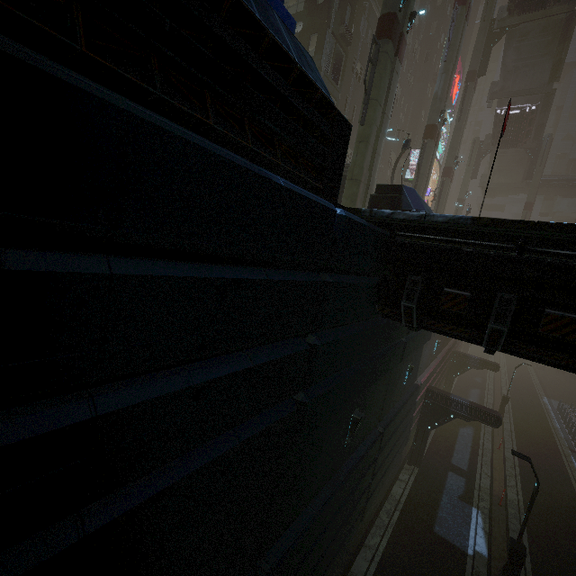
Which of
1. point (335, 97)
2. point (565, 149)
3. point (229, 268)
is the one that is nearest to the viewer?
point (229, 268)

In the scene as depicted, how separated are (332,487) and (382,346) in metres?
3.52

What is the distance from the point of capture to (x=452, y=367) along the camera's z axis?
1038 inches

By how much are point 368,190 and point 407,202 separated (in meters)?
5.23

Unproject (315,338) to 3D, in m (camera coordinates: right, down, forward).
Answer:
(0.41, 0.76, 4.29)

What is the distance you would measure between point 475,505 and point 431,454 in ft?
11.9

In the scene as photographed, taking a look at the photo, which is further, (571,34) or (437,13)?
(437,13)

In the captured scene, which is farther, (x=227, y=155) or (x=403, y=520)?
(x=403, y=520)

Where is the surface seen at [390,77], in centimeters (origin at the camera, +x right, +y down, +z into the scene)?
(495, -1018, 1395)

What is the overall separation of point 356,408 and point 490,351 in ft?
11.2

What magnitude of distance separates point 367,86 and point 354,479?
1535 cm

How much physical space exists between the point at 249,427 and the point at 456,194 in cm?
7881

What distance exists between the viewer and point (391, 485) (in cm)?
1531

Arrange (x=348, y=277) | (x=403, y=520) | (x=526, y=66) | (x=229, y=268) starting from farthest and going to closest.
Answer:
1. (x=526, y=66)
2. (x=403, y=520)
3. (x=348, y=277)
4. (x=229, y=268)

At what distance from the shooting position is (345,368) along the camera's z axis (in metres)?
5.35

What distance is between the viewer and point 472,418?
50.1ft

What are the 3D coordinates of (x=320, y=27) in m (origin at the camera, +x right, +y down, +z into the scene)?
(1.99, -15.75, 17.41)

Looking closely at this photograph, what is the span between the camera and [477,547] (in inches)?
497

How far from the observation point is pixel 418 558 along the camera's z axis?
11.7m

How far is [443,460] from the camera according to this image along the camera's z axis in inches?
718

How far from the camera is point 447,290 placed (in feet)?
16.1

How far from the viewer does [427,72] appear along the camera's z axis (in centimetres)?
3319

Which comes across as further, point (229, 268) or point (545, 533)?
point (545, 533)
